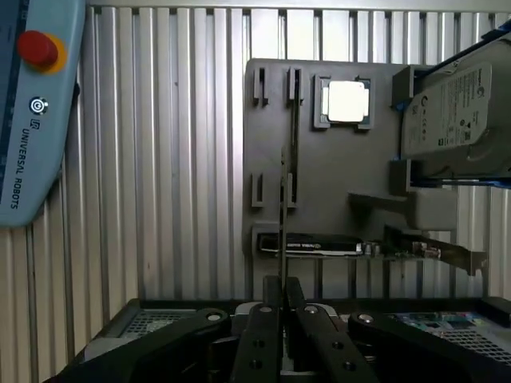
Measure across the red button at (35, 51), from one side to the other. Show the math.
Physical size ≈ 2.9 cm
Edges: (27, 62), (47, 37)
Apparent size = √((47 - 27)² + (62 - 37)²) = 32 px
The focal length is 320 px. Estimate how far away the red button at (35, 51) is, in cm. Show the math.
Depth = focal length × physical size / apparent size = 320 × 2.9 / 32 = 29.0 cm
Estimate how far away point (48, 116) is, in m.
0.299
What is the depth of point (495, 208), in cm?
36.6
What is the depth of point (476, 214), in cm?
36.5
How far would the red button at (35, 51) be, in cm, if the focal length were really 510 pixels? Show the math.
Depth = focal length × physical size / apparent size = 510 × 2.9 / 32 = 46.2 cm
